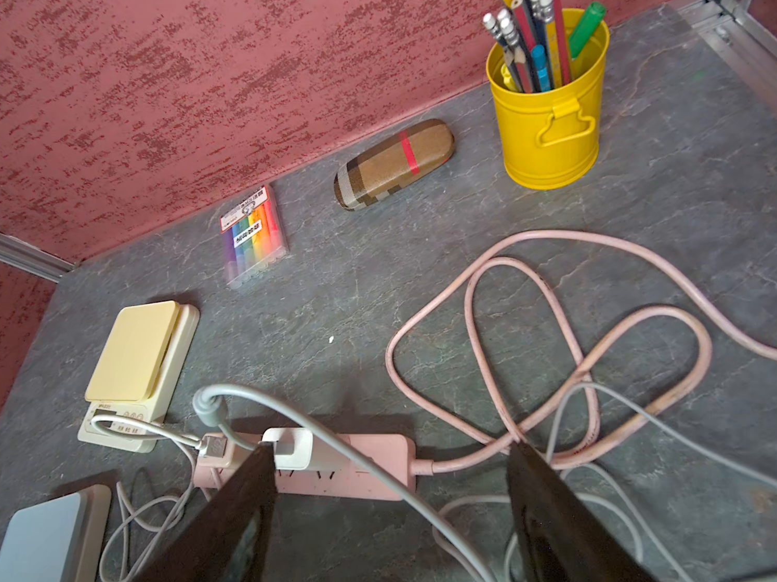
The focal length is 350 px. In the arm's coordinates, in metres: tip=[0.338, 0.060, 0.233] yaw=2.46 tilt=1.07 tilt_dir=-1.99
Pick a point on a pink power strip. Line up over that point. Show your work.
Pink power strip: at (390, 450)
Going straight down, the gripper lands at: (512, 488)
Error right in the picture ≈ -0.088 m
Error up in the picture ≈ 0.024 m
Picture right, in the arm's axes = (cos(yaw), sin(yaw)) = (cos(2.46), sin(2.46)) = (-0.777, 0.630)
Picture up, in the arm's axes = (-sin(yaw), cos(yaw)) = (-0.630, -0.777)
Move = error right × picture right + error up × picture up = -0.088 × (-0.777, 0.630) + 0.024 × (-0.630, -0.777) = (0.053, -0.074) m
New position = tip + move = (0.338, 0.060) + (0.053, -0.074) = (0.391, -0.014) m
Distance to move = √(0.053² + (-0.074)²) = 0.091 m
Lined up to begin with (within 0.02 m)? 0.091 ≥ 0.02, so no
